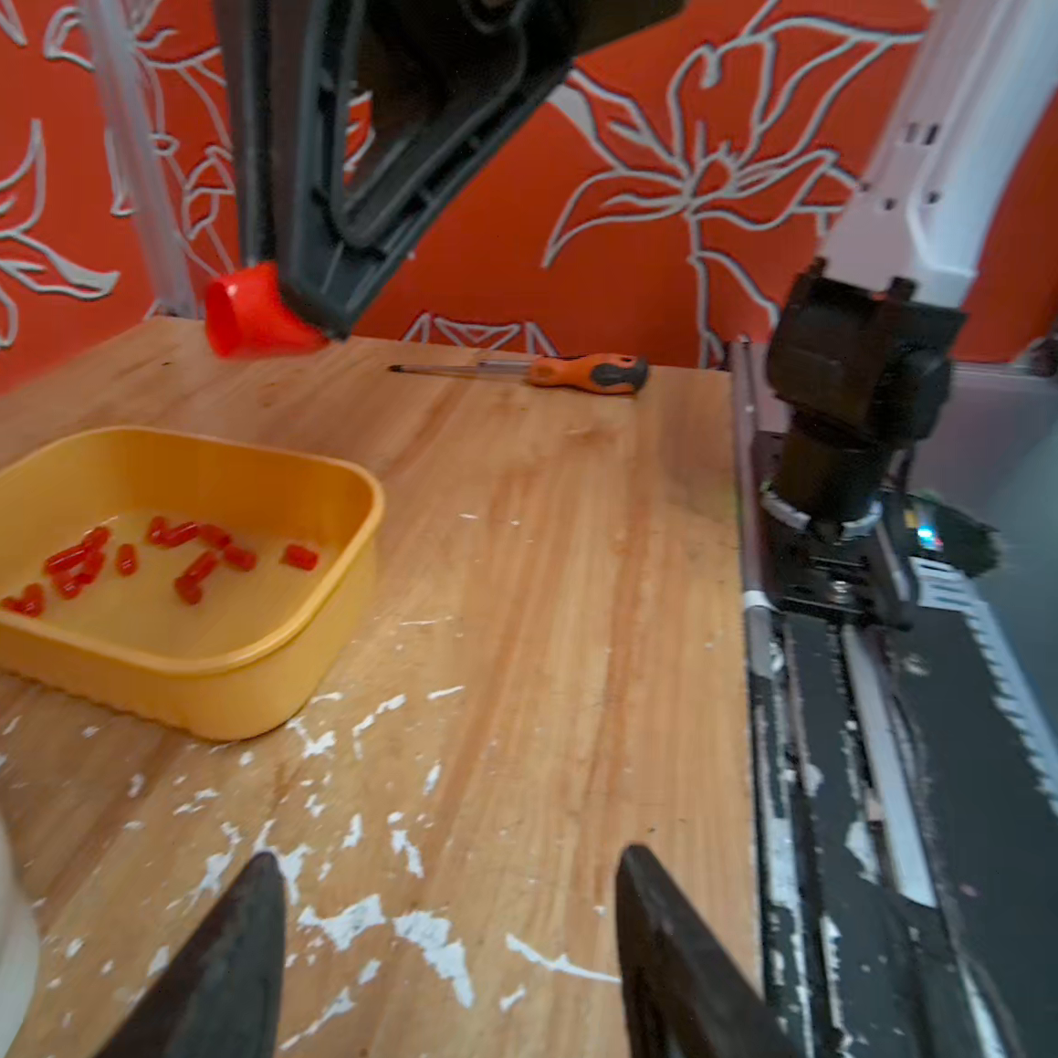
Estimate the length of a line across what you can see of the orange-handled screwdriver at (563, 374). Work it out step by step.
True size ≈ 21.6 cm
Opposite edges: (425, 374), (648, 374)
Size in pixels = 648 - 425 = 223 px
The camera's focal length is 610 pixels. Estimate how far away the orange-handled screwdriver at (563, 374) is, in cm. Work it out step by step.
Depth = focal length · true size / size in pixels = 610 · 21.6 / 223 = 59.1 cm
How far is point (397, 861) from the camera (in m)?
0.25
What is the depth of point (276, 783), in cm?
28.1
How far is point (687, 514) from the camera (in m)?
0.43
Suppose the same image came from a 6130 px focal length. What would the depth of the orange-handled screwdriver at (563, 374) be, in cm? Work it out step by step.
Depth = focal length · true size / size in pixels = 6130 · 21.6 / 223 = 593.8 cm
